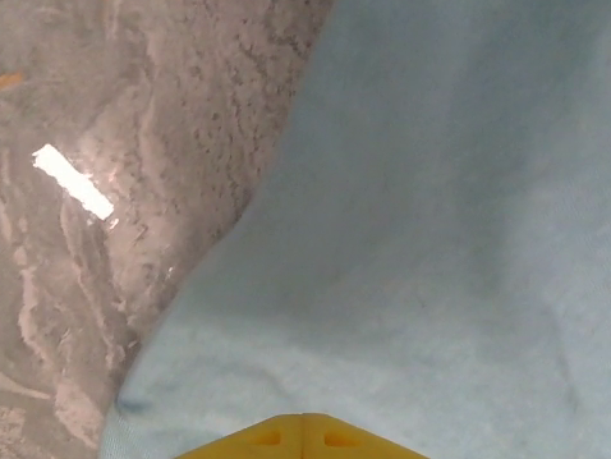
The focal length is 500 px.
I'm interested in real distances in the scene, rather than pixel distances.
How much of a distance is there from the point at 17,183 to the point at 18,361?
4.5 centimetres

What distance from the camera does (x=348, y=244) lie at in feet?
0.349

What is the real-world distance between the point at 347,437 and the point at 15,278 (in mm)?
78

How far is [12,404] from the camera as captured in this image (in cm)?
12.1

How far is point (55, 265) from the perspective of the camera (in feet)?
0.345

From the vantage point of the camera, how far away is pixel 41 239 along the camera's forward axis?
0.103 m

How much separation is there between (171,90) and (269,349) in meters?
0.061

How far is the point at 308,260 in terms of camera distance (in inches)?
4.23

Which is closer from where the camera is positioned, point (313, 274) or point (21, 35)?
point (21, 35)

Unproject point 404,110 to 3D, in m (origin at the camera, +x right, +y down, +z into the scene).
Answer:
(0.018, -0.022, 0.095)

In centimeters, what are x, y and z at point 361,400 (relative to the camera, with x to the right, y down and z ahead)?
(1.4, 4.3, 12.4)

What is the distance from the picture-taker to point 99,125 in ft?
0.308

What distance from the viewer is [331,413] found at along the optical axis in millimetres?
125

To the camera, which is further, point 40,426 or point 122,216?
point 40,426

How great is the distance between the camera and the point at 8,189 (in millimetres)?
98

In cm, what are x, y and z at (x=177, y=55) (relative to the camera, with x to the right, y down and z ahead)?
(-2.3, -3.1, 8.9)

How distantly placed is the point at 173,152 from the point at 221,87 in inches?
0.62

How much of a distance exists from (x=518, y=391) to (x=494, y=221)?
0.049 m

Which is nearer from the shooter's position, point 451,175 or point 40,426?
point 451,175

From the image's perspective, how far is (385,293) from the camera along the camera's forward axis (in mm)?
112
